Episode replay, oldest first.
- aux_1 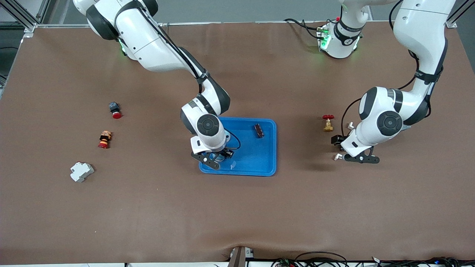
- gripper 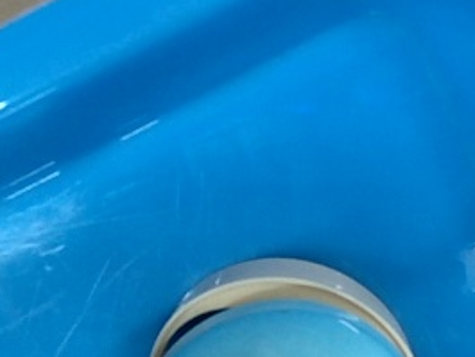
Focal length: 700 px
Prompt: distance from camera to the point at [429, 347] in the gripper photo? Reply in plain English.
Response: 149mm.

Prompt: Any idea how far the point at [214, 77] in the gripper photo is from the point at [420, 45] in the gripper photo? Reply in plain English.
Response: Looks like 41mm.

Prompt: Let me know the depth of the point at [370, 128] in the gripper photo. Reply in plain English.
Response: Its depth is about 142mm.

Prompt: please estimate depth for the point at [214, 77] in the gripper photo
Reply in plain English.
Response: 139mm.

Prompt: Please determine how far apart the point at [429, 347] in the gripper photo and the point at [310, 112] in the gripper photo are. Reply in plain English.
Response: It's about 58mm.

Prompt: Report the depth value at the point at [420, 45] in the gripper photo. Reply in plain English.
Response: Depth: 134mm.

